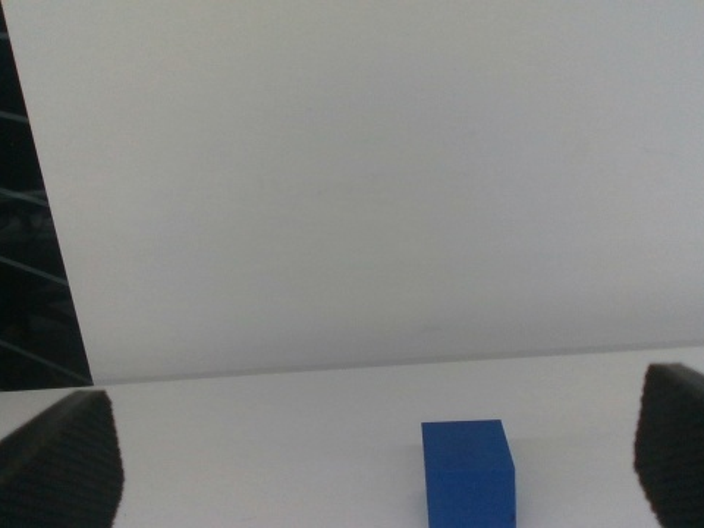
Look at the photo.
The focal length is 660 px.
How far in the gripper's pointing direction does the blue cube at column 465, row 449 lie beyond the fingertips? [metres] 0.217
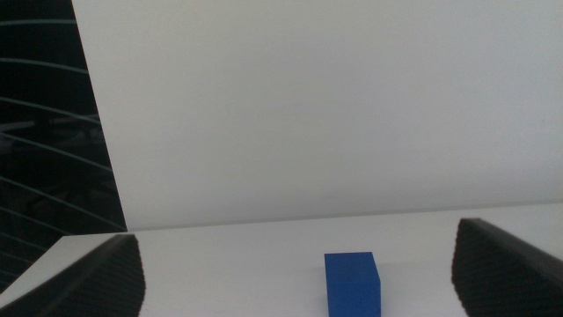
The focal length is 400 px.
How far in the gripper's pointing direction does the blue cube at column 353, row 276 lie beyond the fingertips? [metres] 0.206
